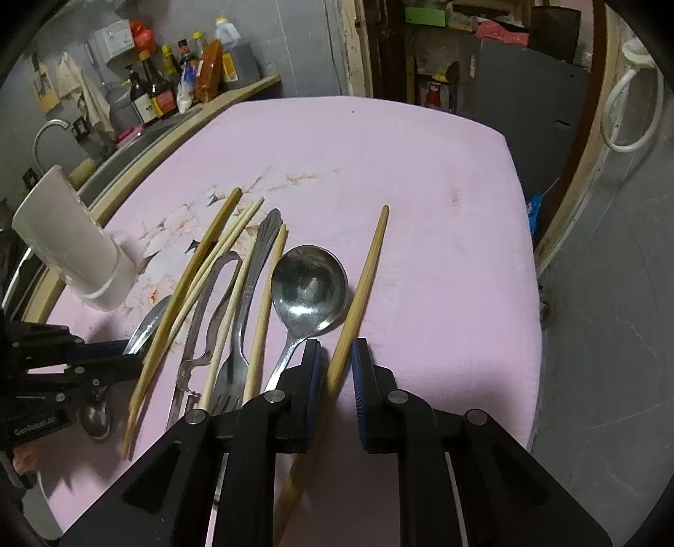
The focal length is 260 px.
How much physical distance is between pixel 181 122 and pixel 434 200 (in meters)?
0.605

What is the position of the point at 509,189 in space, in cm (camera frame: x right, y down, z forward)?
(15.5, -8.1, 18.0)

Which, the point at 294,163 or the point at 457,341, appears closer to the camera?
the point at 457,341

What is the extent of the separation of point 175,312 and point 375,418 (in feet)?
0.494

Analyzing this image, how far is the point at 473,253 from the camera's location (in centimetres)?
14.8

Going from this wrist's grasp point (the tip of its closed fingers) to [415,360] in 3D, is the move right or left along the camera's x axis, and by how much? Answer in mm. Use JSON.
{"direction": "right", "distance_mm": 39}

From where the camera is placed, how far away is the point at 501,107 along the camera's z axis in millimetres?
654

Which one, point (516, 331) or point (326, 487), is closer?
point (326, 487)

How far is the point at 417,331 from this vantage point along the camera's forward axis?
0.127 meters

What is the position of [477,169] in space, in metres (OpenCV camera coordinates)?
(0.131, -0.103, 0.196)

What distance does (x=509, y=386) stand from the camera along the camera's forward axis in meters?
0.100

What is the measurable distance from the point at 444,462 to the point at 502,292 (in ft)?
0.376

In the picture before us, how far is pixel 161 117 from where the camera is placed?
55.0 cm

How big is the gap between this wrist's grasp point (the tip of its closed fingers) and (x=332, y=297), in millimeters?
29

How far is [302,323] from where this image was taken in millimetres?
128

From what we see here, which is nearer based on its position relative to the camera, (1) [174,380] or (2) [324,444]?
(2) [324,444]

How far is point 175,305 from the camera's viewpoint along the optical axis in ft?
0.511

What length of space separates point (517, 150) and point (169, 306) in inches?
46.77

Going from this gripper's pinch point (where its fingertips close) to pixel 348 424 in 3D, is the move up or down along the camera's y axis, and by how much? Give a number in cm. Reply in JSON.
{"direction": "down", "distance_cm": 3.0}

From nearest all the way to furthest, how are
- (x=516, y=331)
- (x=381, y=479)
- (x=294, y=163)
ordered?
(x=381, y=479) → (x=516, y=331) → (x=294, y=163)

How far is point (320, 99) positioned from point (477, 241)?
12.53 inches

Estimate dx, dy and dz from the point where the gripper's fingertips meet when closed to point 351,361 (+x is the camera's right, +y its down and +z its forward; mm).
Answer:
(7, 1, -11)

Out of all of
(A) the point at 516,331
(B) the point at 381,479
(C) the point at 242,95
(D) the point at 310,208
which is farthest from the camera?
(C) the point at 242,95

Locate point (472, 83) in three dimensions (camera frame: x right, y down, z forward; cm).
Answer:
(53.8, -77.0, 67.7)

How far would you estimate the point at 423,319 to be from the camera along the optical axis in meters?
0.130

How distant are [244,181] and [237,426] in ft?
0.719

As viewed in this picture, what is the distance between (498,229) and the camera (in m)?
0.156
